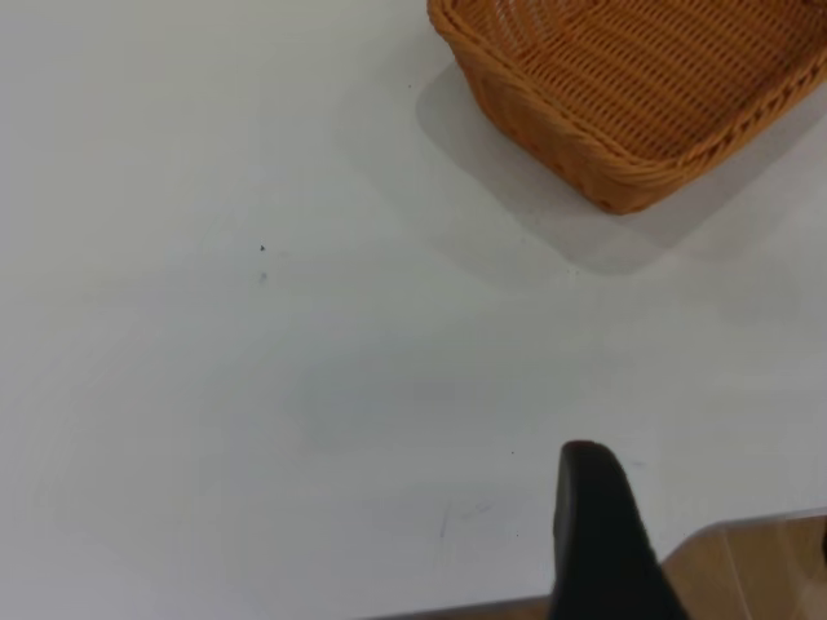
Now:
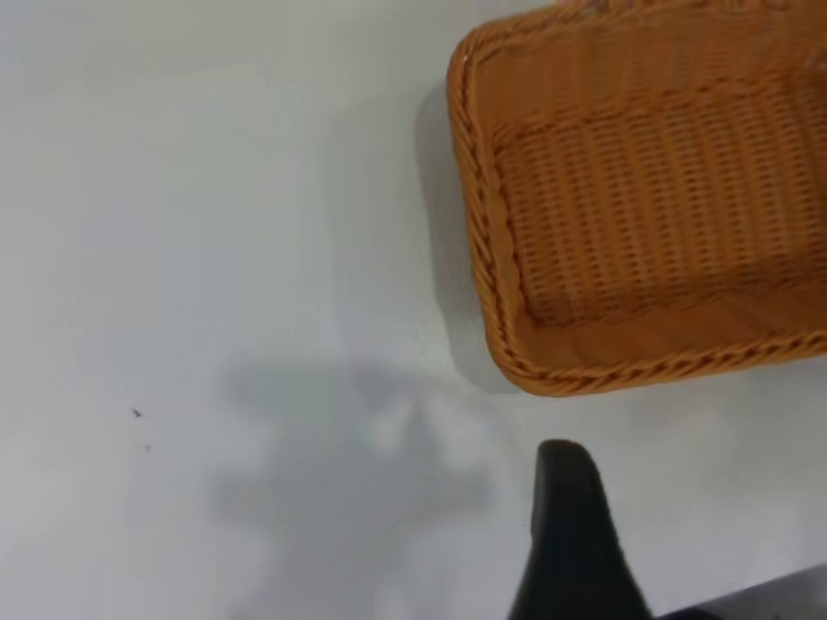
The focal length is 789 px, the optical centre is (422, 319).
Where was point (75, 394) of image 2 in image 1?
[217, 225]
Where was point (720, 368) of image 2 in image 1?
out of view
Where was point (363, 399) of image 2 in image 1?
[476, 257]
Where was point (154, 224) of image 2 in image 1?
[314, 107]
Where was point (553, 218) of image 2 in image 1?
[678, 119]
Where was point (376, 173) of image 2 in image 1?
hidden
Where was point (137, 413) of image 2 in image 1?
[262, 248]
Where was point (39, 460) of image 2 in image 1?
[172, 273]
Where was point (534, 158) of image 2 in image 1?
[661, 72]
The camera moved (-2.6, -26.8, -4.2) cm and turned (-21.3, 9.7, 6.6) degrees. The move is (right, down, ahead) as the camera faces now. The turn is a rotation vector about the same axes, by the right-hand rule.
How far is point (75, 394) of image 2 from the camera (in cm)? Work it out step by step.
Same point in image 1: (217, 225)
Lens distortion: small
With the camera's turn undone = (217, 225) rotated by (21.3, -9.7, -6.6) degrees = (-2, -81)
Parallax in y = -81 − 394 = -475 px
Pixels from centre = -81 − 319 = -400 px
Depth = (focal length × move down − pixels from centre × move ahead) / parallax = (789 × (-26.8) − (-400) × (-4.2)) / (-475) = (-21145.2 − 1680) / (-475) = -22825.2 / (-475) = 48.1 cm
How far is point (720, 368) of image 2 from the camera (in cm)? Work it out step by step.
Same point in image 1: out of view, so can't triangulate
Estimated depth ≈ 42.0 cm
